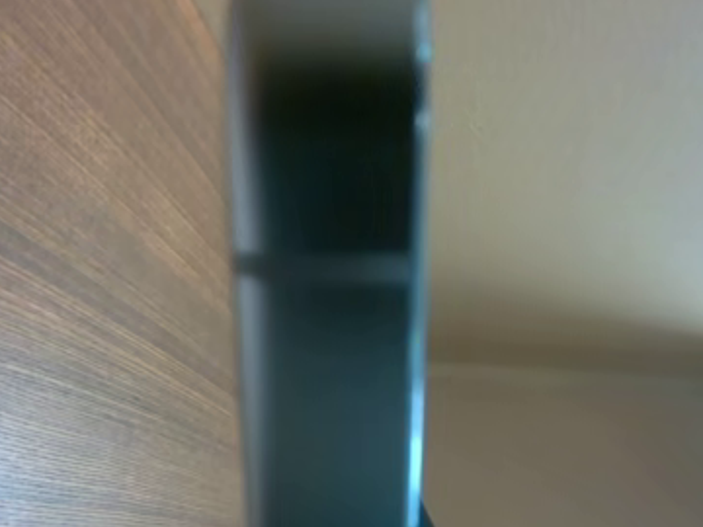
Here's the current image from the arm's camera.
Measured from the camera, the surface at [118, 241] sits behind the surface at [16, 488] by 0.076 m.
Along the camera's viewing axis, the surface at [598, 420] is 1.061 m out.
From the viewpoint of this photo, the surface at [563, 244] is 0.711 m away.
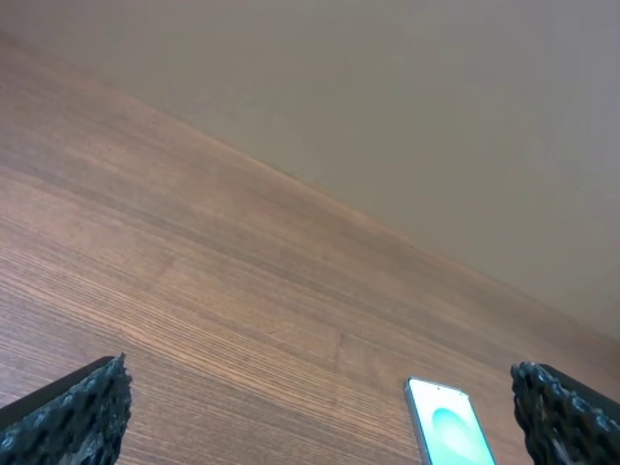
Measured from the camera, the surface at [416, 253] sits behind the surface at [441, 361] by 0.184 m.
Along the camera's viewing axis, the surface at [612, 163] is 0.565 m out.
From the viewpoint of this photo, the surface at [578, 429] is 0.075 m away.
